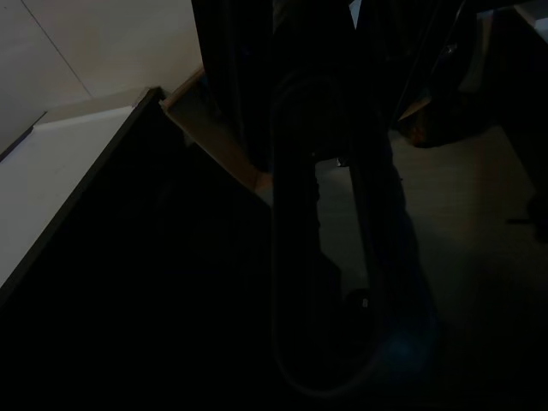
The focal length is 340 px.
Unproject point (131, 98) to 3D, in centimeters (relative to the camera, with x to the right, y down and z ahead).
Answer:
(-33.6, -25.5, 77.3)

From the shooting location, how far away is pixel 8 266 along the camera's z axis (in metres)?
0.481

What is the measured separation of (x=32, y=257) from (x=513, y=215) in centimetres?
105.3

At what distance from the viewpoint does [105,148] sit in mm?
650

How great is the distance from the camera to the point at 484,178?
0.829 meters

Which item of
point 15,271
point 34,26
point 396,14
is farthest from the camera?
point 34,26

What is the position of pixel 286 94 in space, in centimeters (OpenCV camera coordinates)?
(0.2, -2.3, 6.7)

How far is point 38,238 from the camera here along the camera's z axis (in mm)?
509

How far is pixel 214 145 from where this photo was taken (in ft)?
2.380

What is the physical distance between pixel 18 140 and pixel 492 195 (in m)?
1.175

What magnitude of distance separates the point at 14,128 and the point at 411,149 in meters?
1.034

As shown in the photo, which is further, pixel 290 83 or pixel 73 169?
pixel 73 169

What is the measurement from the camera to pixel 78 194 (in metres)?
0.565

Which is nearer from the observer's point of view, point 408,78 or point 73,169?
point 408,78

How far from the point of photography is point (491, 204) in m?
0.878

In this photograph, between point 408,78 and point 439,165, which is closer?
point 408,78

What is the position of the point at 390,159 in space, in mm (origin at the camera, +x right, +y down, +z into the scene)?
(20, -9, 61)

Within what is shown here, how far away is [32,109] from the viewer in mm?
856

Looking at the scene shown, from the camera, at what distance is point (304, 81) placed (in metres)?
0.066

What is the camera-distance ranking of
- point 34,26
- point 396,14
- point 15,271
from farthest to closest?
point 34,26 → point 15,271 → point 396,14

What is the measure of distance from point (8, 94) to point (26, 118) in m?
0.065

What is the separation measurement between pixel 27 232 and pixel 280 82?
0.609 meters

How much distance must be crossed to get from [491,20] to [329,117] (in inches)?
29.50
